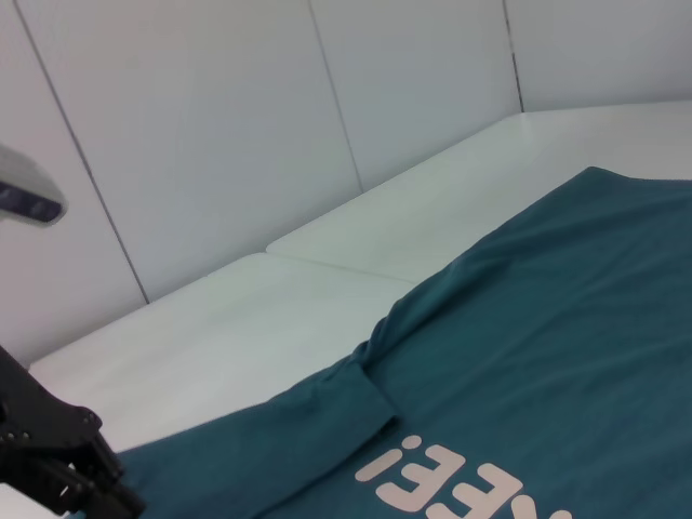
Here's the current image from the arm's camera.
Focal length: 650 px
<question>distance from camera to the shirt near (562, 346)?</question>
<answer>0.481 m</answer>
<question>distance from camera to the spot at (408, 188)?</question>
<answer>1.016 m</answer>
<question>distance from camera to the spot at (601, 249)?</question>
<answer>0.610 m</answer>
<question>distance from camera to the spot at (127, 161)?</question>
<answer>0.877 m</answer>
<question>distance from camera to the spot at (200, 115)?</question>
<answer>0.921 m</answer>
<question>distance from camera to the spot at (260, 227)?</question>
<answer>1.001 m</answer>
